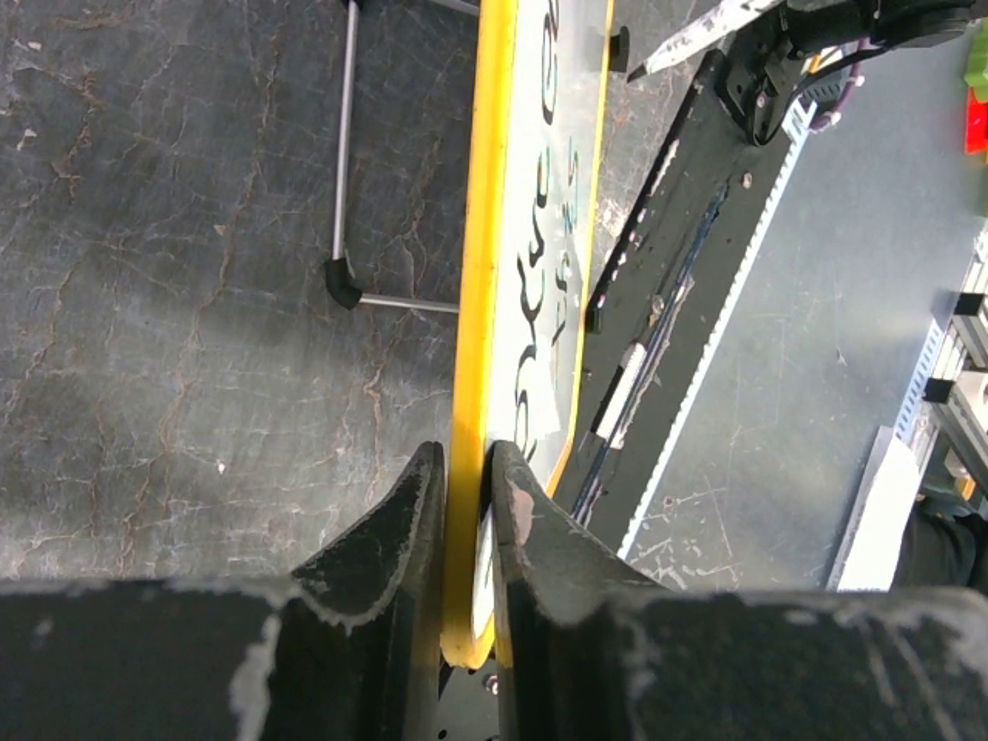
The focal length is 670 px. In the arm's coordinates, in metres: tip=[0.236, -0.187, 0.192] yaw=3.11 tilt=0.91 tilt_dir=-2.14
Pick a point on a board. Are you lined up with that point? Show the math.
Board: at (511, 111)
Where the gripper would land if lowered straight down: (243, 369)
Offset right in the image ≈ -0.003 m
Offset up in the image ≈ 0.069 m
Image right, in the arm's axes = (cos(yaw), sin(yaw)) = (cos(3.11), sin(3.11)) = (-1.000, 0.032)
Image up, in the arm's axes = (-sin(yaw), cos(yaw)) = (-0.032, -1.000)
Move = offset right × image right + offset up × image up = -0.003 × (-1.000, 0.032) + 0.069 × (-0.032, -1.000) = (0.001, -0.069) m
Target = tip + move = (0.236, -0.187) + (0.001, -0.069) = (0.237, -0.256) m
Distance to move = √(0.001² + (-0.069)²) = 0.069 m
Lined up (within 0.02 m)? 0.069 ≥ 0.02, so no
